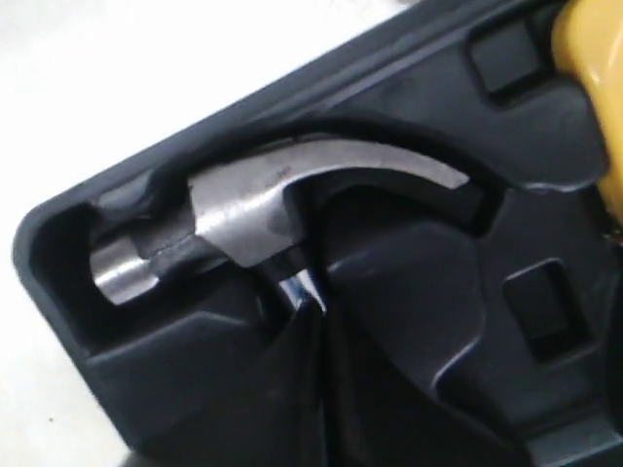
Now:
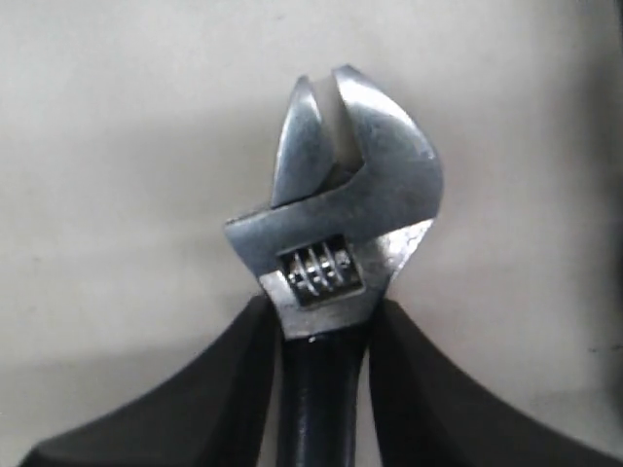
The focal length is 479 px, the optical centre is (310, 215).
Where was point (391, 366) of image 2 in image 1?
on the gripper
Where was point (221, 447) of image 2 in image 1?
on the gripper
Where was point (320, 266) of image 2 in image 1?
out of view
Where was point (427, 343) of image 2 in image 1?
on the gripper
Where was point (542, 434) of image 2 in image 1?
on the gripper
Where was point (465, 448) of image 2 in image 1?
on the gripper
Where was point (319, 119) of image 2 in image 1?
out of view
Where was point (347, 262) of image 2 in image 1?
out of view
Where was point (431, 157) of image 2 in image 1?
out of view
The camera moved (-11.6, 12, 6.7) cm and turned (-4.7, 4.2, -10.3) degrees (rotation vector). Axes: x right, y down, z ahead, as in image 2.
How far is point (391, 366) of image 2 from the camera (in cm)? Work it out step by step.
In image 1: it moves with the camera, so can't triangulate
Estimated depth ≈ 9.4 cm
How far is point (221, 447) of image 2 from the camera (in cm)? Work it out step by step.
In image 1: it moves with the camera, so can't triangulate
Estimated depth ≈ 5.9 cm
